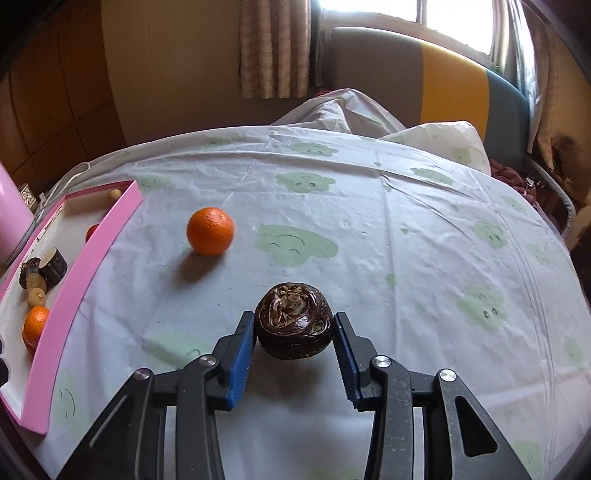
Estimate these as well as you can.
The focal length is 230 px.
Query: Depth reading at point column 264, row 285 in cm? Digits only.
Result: 15.9
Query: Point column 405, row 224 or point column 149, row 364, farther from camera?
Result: point column 405, row 224
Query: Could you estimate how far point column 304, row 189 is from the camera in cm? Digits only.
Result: 23.6
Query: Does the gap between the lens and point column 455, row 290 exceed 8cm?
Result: yep
